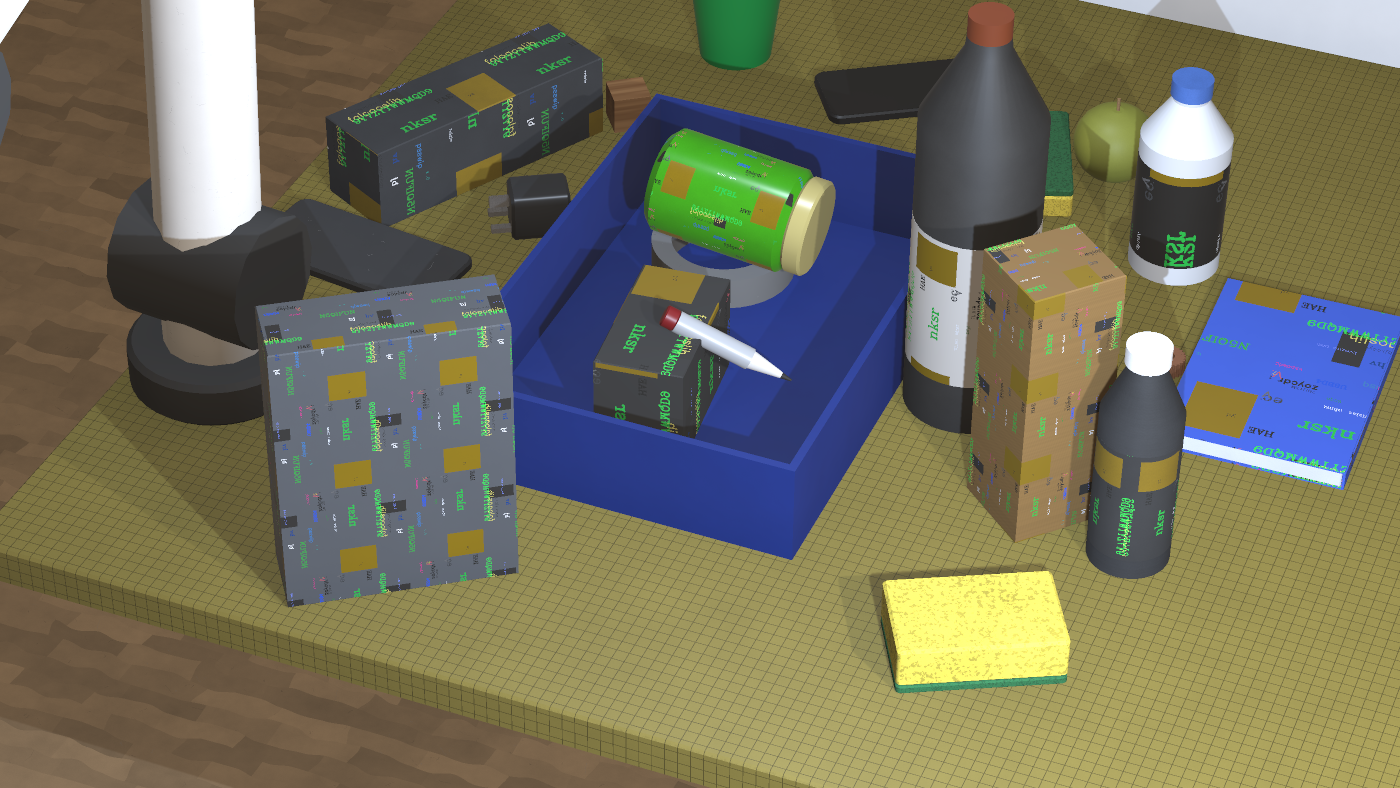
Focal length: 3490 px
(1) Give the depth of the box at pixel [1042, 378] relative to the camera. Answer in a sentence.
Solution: The box at pixel [1042, 378] lies at roughly 2.2 m from the camera.
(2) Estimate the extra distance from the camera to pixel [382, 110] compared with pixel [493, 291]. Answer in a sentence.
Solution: Measured from the camera, pixel [382, 110] sits behind pixel [493, 291] by 0.4 m.
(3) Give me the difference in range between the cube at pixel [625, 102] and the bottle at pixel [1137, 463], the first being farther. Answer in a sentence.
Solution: Behind the bottle at pixel [1137, 463], at a greater camera distance, sits the cube at pixel [625, 102], by 0.5 m.
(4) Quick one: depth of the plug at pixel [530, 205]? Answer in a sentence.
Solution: The camera sees the plug at pixel [530, 205] at a depth of 2.6 m.
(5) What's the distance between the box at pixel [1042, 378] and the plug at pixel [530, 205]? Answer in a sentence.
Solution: The direct distance between the box at pixel [1042, 378] and the plug at pixel [530, 205] works out to 0.5 m.
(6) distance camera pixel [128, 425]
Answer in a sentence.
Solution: The camera is separated from pixel [128, 425] by 2.4 m.
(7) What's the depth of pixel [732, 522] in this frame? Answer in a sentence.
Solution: The distance from the camera to pixel [732, 522] is 2.3 m.
